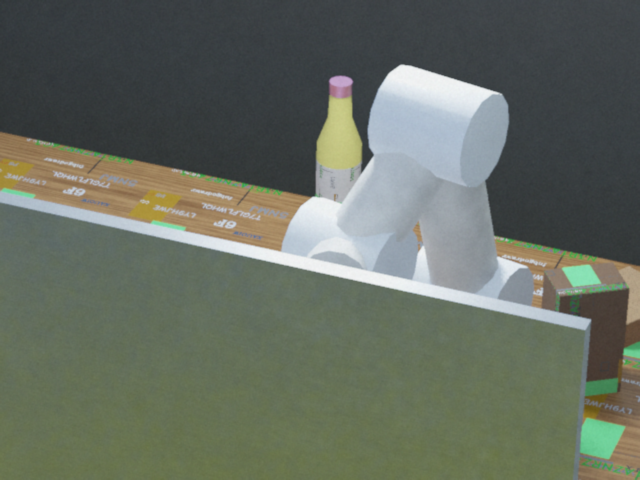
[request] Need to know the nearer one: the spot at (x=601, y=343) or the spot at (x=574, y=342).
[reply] spot at (x=574, y=342)
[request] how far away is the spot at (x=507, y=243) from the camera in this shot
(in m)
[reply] 3.68
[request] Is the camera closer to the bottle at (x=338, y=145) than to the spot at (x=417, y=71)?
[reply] nope
